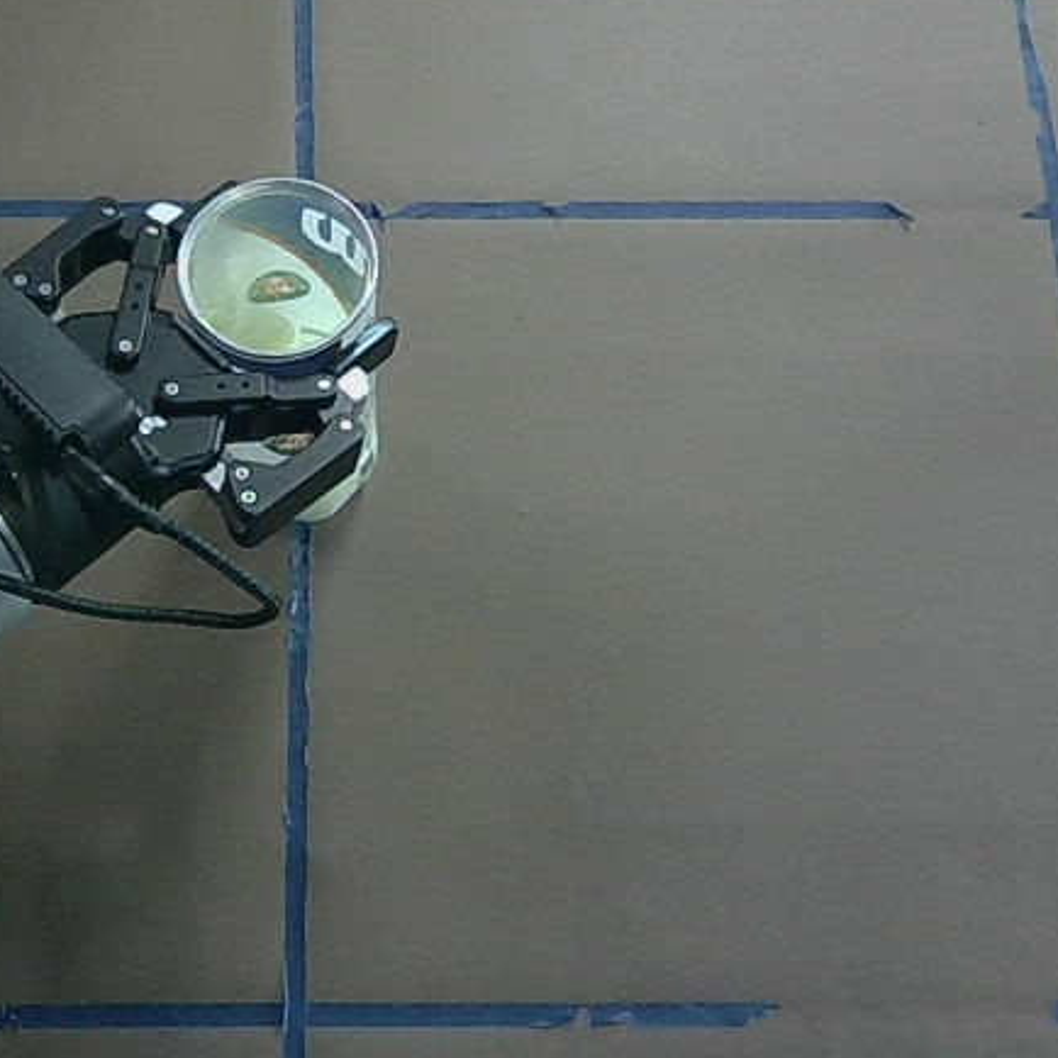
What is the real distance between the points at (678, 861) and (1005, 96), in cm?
45.7
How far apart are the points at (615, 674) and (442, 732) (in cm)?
8.8
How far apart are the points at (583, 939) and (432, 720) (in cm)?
11.9
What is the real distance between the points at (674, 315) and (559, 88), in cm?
14.4
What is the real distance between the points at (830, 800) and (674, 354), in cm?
23.1
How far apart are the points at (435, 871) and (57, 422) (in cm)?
35.1
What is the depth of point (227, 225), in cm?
68.1
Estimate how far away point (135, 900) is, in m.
0.771
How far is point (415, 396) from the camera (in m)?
0.862
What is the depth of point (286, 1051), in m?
0.751
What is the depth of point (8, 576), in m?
0.582
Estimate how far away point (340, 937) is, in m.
0.766
